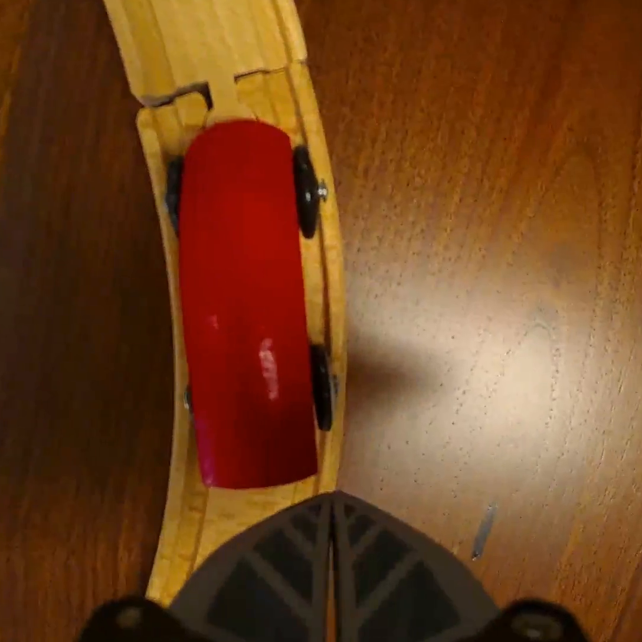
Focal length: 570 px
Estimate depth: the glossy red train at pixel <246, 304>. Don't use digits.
Eleven centimetres.
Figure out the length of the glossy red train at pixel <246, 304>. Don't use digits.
Eight centimetres.
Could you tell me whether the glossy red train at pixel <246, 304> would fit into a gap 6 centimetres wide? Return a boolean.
True
